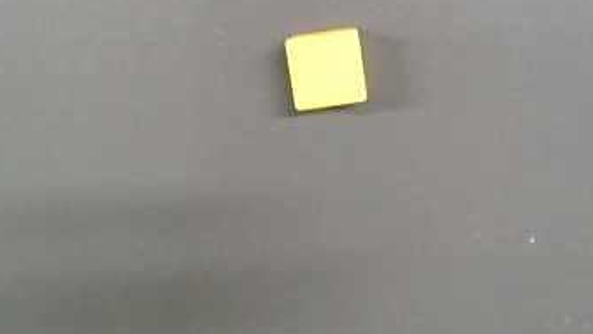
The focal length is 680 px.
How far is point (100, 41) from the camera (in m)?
0.521
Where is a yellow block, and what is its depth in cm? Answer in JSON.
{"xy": [323, 60], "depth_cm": 46.7}
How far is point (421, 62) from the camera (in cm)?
51.6
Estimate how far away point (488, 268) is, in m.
0.543
